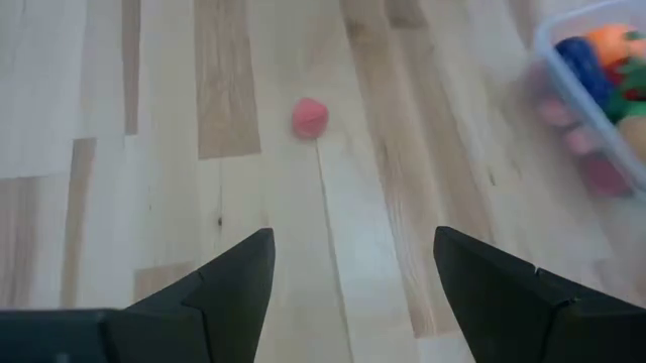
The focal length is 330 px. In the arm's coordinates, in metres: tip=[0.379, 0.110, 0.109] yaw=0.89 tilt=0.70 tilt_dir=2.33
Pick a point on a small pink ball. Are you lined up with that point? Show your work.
Small pink ball: at (310, 114)
Spot straight below the gripper: (319, 268)
Offset right in the picture ≈ -0.008 m
Offset up in the picture ≈ 0.110 m
Picture right, in the arm's axes = (cos(yaw), sin(yaw)) = (cos(0.89), sin(0.89)) = (0.629, 0.777)
Picture up, in the arm's axes = (-sin(yaw), cos(yaw)) = (-0.777, 0.629)
Move = offset right × picture right + offset up × picture up = -0.008 × (0.629, 0.777) + 0.110 × (-0.777, 0.629) = (-0.091, 0.063) m
Goal = tip + move = (0.379, 0.110) + (-0.091, 0.063) = (0.288, 0.173) m
Distance to move = √((-0.091)² + 0.063²) = 0.111 m
Lined up (within 0.02 m)? 0.111 ≥ 0.02, so no
